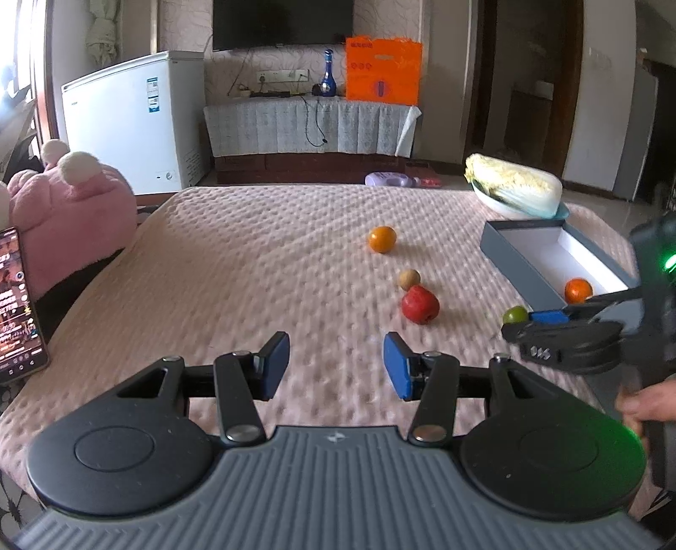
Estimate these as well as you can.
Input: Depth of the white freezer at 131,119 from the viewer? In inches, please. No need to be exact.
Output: 52
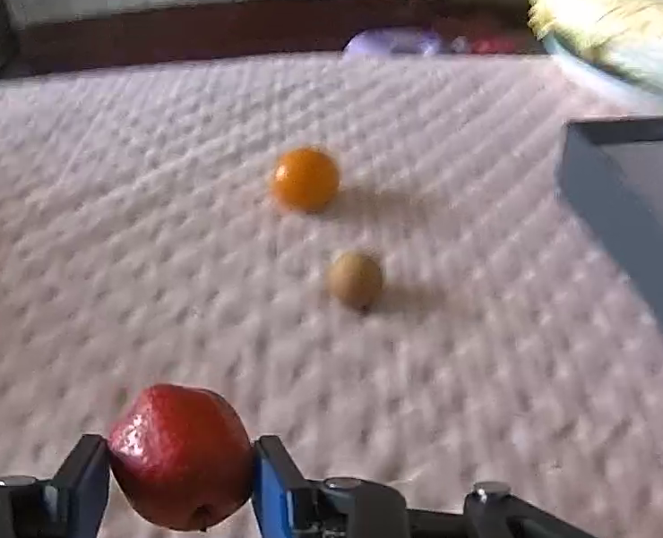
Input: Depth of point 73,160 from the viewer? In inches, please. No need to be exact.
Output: 15
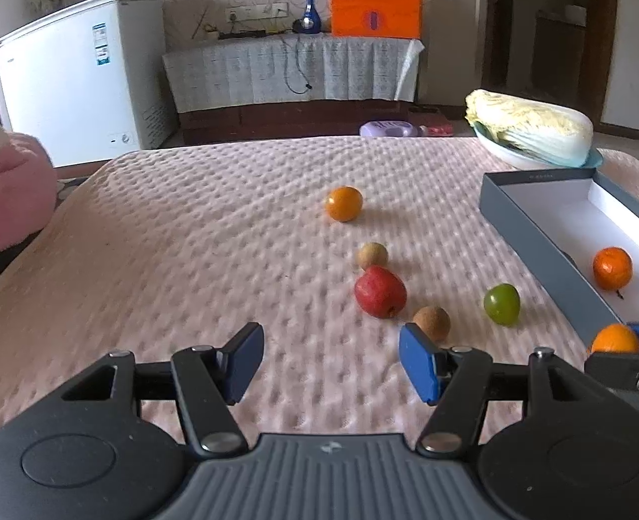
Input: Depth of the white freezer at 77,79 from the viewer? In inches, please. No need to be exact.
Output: 52
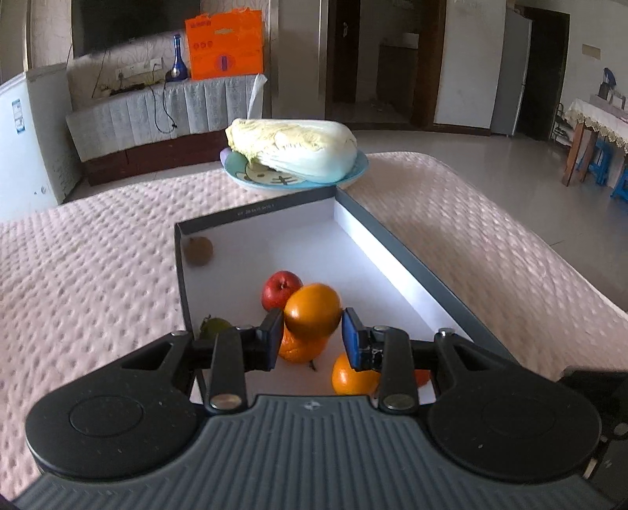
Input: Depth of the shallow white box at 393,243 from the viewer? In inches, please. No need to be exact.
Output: 9
